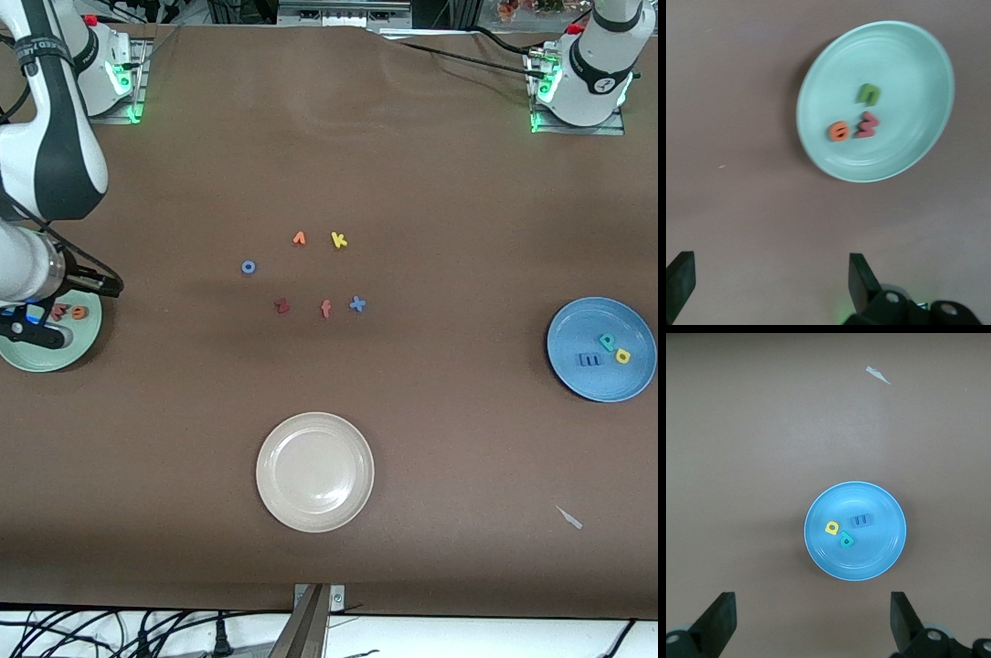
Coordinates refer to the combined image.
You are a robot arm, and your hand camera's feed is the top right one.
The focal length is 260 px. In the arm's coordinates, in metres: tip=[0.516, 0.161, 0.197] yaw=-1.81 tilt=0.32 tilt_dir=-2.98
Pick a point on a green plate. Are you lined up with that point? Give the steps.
Green plate: at (912, 75)
Going straight down, the gripper lands at: (761, 149)
Error right in the picture ~ 0.192 m
Error up in the picture ~ 0.091 m
Picture right, in the arm's axes = (cos(yaw), sin(yaw)) = (cos(-1.81), sin(-1.81)) = (-0.237, -0.972)
Picture up, in the arm's axes = (-sin(yaw), cos(yaw)) = (0.972, -0.237)
Move = error right * picture right + error up * picture up = 0.192 * (-0.237, -0.972) + 0.091 * (0.972, -0.237) = (0.043, -0.208) m
Goal = tip + move = (0.516, 0.161) + (0.043, -0.208) = (0.559, -0.047) m
Distance to move = sqrt(0.043**2 + (-0.208)**2) = 0.212 m
Lined up (within 0.02 m)? 0.212 >= 0.02, so no
